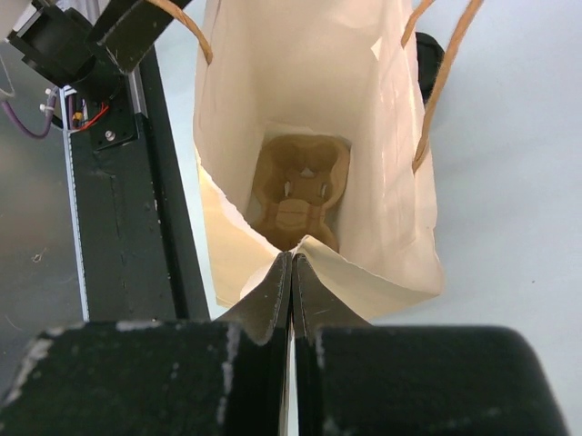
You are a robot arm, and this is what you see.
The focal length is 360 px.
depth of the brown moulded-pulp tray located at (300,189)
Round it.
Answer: 0.40 m
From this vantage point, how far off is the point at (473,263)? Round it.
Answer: 0.40 m
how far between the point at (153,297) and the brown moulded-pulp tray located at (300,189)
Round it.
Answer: 0.24 m
